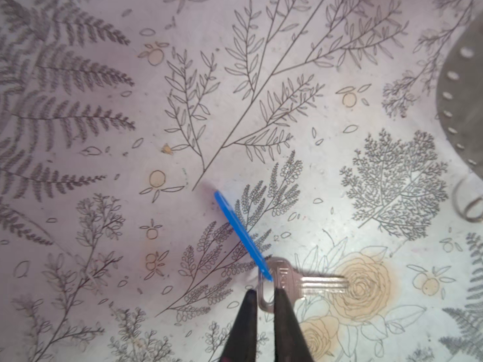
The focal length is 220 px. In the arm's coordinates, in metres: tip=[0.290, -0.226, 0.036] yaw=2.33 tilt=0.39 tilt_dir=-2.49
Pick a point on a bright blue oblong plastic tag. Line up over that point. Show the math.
Bright blue oblong plastic tag: pixel (240, 234)
Where the gripper would land: (262, 272)
Offset right in the image ≈ -0.012 m
Offset up in the image ≈ 0.019 m
Image right, in the arm's axes = (cos(yaw), sin(yaw)) = (cos(2.33), sin(2.33)) = (-0.688, 0.725)
Image up, in the arm's axes = (-sin(yaw), cos(yaw)) = (-0.725, -0.688)
Move = offset right × image right + offset up × image up = -0.012 × (-0.688, 0.725) + 0.019 × (-0.725, -0.688) = (-0.006, -0.022) m
Goal = tip + move = (0.290, -0.226) + (-0.006, -0.022) = (0.284, -0.248) m
Length of the move = √((-0.006)² + (-0.022)²) = 0.023 m
Lined up already (within 0.02 m)? 0.023 ≥ 0.02, so no
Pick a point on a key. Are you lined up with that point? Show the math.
Key: pixel (301, 285)
Where the gripper would land: (262, 272)
Offset right in the image ≈ 0.022 m
Offset up in the image ≈ -0.010 m
Image right, in the arm's axes = (cos(yaw), sin(yaw)) = (cos(2.33), sin(2.33)) = (-0.688, 0.725)
Image up, in the arm's axes = (-sin(yaw), cos(yaw)) = (-0.725, -0.688)
Move = offset right × image right + offset up × image up = 0.022 × (-0.688, 0.725) + (-0.010) × (-0.725, -0.688) = (-0.008, 0.023) m
Goal = tip + move = (0.290, -0.226) + (-0.008, 0.023) = (0.282, -0.203) m
Length of the move = √((-0.008)² + 0.023²) = 0.024 m
Lined up (within 0.02 m)? 0.024 ≥ 0.02, so no
